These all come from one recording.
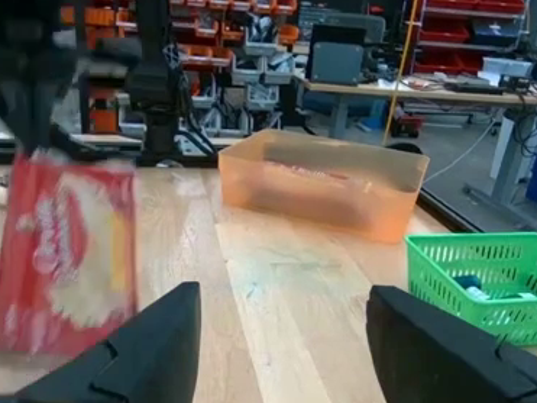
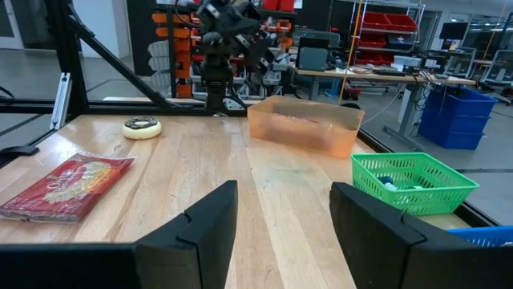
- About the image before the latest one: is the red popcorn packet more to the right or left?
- left
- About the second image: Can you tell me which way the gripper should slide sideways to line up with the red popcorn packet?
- left
